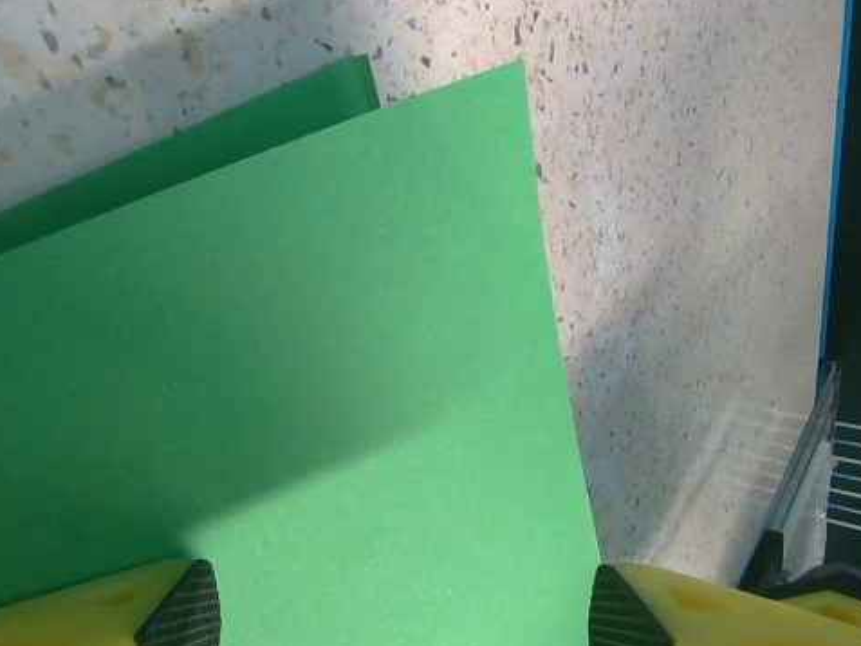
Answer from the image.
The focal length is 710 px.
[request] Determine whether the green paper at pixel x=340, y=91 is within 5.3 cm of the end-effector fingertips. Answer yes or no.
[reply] No
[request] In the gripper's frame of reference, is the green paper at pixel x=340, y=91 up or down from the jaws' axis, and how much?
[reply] Up 57 mm
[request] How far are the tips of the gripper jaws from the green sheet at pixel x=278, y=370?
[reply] 34 mm
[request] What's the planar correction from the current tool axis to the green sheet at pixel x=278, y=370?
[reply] Left 17 mm and up 26 mm
